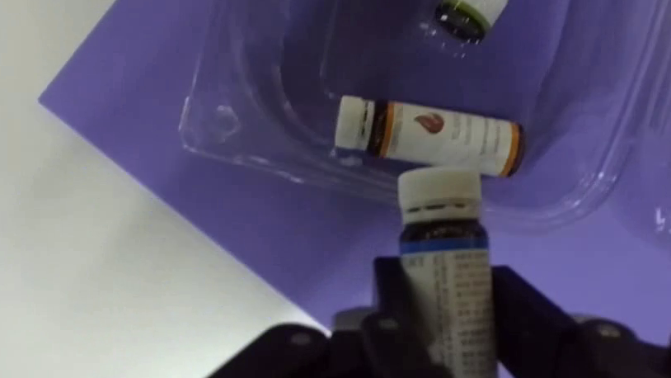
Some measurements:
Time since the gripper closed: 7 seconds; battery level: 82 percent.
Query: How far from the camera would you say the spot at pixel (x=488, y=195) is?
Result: That's 277 millimetres.
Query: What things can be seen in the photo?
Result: The photo shows small bottles with labels, a clear plastic container, a purple mat, a white surface and black gripper fingers.
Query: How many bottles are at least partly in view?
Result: There are three bottles at least partly in view.
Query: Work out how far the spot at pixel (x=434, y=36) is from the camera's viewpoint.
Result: Close to 275 millimetres.
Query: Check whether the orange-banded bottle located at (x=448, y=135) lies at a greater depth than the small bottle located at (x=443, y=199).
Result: yes
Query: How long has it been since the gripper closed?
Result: 7 seconds
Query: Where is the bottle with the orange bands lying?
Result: It is lying in a clear plastic tray.
